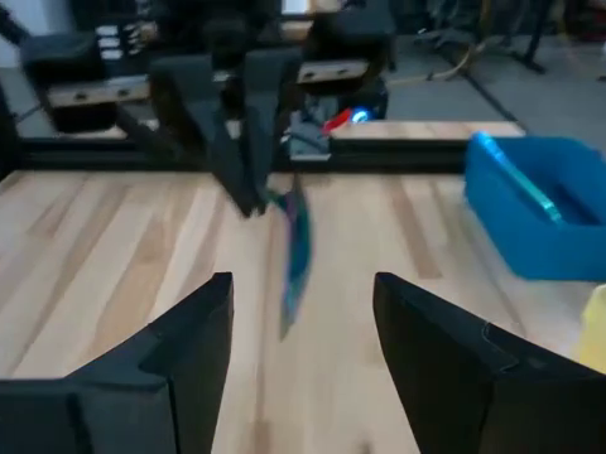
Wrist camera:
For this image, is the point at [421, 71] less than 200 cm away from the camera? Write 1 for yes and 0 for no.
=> 0
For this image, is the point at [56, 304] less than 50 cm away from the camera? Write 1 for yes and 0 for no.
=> 1
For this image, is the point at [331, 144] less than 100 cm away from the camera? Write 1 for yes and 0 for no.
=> 1
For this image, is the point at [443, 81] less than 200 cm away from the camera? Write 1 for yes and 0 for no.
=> 0
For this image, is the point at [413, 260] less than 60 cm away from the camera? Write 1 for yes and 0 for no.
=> 1
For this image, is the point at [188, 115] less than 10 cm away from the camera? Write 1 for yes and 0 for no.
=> 0
